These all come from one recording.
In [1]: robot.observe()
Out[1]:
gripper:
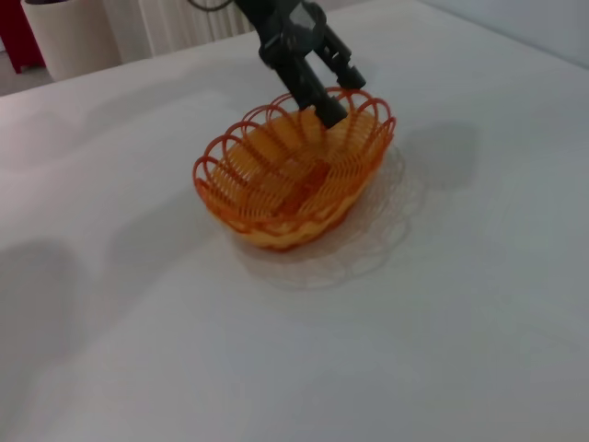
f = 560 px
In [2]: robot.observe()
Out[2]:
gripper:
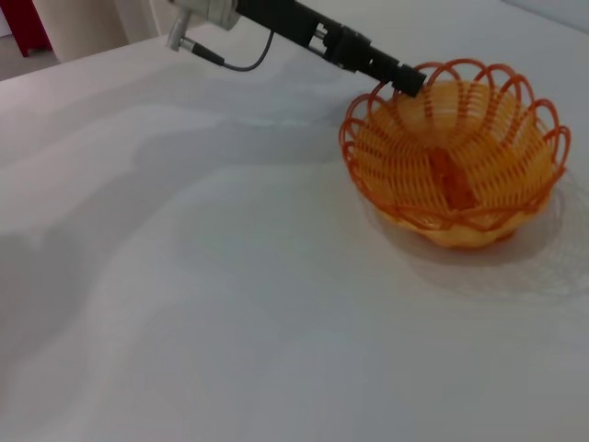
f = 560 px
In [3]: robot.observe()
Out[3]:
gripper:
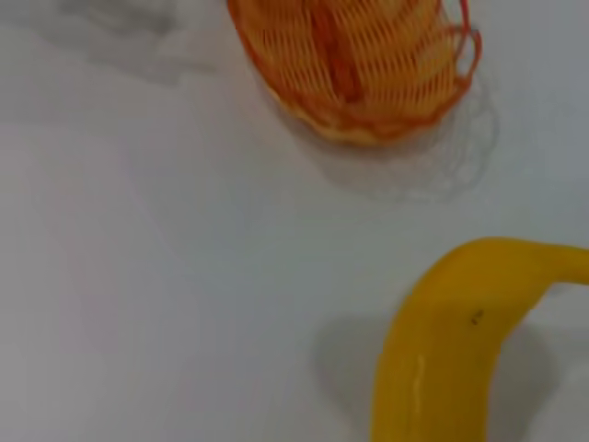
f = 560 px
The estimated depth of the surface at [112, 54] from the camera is 32.0 cm.
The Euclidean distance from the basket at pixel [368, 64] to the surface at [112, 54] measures 14.6 cm.
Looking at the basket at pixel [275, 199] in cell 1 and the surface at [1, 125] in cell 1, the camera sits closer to the basket at pixel [275, 199] in cell 1.
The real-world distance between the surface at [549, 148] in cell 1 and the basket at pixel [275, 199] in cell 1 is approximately 21.1 cm.
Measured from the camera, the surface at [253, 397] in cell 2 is 26.8 cm away.
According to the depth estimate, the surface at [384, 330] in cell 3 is 24.8 cm from the camera.
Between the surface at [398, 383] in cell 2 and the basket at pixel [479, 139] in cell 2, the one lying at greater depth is the basket at pixel [479, 139] in cell 2.
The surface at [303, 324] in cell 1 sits 31.5 cm from the camera.
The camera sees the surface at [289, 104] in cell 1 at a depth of 54.6 cm.
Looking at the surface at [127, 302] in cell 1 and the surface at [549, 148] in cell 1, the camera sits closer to the surface at [127, 302] in cell 1.
